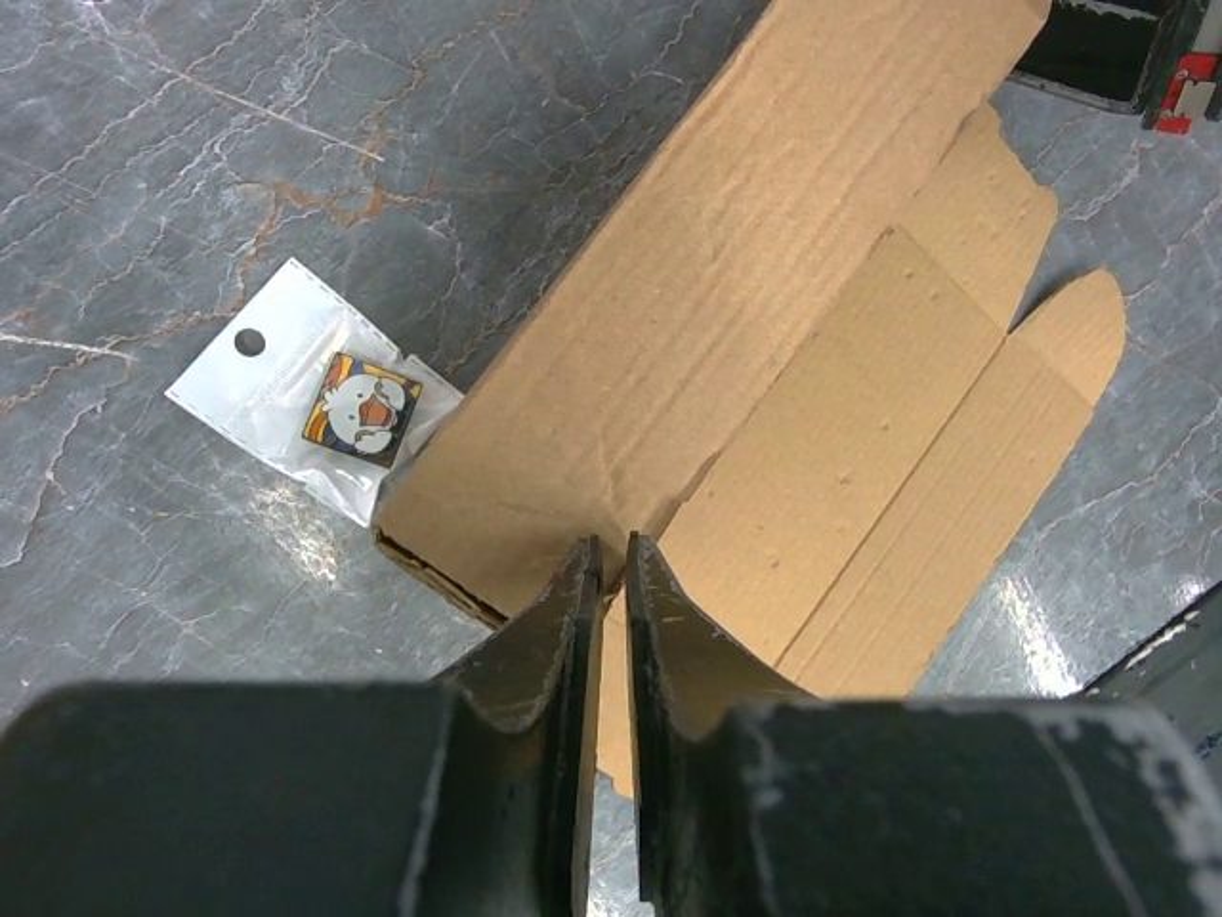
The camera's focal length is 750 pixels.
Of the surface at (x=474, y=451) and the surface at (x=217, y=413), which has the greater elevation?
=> The surface at (x=474, y=451).
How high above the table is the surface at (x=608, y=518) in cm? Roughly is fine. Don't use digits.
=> Nine centimetres.
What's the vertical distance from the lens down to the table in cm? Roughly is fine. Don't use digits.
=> Twenty-four centimetres.
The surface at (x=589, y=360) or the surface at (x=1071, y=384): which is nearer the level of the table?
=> The surface at (x=1071, y=384).
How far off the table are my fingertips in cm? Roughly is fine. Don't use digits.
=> Ten centimetres.
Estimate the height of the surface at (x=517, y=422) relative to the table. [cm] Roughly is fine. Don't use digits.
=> Nine centimetres.
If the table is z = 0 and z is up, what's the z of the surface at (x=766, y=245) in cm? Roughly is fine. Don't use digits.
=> Nine centimetres.
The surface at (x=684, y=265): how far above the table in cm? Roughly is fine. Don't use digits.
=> Nine centimetres.
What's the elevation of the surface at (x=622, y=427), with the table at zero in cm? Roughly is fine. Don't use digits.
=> Nine centimetres.
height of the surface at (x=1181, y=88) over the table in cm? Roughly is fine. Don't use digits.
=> Eight centimetres.
